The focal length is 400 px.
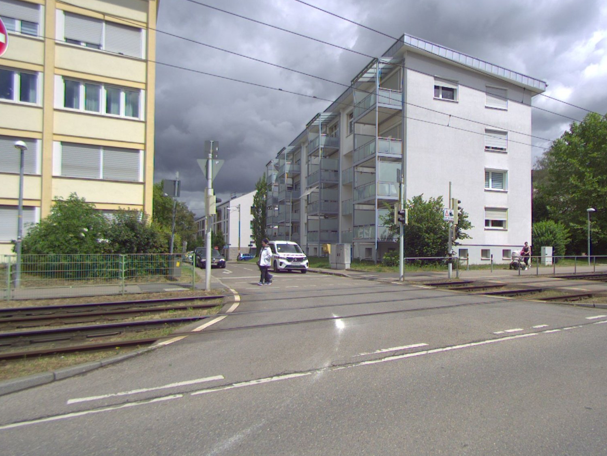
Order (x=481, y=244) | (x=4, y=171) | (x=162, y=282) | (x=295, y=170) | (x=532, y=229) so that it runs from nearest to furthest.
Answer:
(x=162, y=282), (x=4, y=171), (x=481, y=244), (x=532, y=229), (x=295, y=170)

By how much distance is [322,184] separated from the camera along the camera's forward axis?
3981 centimetres

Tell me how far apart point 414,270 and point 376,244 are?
9951mm

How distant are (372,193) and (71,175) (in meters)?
16.2

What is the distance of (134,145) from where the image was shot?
715 inches

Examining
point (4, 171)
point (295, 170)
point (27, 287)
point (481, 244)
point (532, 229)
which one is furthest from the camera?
point (295, 170)

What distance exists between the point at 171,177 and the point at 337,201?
22.8 m

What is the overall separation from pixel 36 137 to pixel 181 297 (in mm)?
11029

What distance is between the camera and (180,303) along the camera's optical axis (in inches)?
359

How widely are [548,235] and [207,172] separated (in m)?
26.1

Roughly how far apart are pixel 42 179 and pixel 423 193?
20.4 metres

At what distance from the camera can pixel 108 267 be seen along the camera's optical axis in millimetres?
13798

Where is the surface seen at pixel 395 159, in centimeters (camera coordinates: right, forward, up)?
(604, 2574, 428)

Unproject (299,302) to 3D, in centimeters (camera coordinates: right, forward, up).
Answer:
(-8, 916, -165)

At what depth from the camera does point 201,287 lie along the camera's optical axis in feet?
39.6

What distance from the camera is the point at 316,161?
39.8 m

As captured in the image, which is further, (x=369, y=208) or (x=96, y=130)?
(x=369, y=208)

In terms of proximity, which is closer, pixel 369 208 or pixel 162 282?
pixel 162 282

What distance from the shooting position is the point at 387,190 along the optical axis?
25.3 m

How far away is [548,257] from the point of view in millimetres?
27569

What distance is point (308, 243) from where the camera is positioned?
4551 cm

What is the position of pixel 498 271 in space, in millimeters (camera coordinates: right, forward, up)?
(9519, 18925, -2024)

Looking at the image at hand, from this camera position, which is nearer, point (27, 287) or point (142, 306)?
point (142, 306)
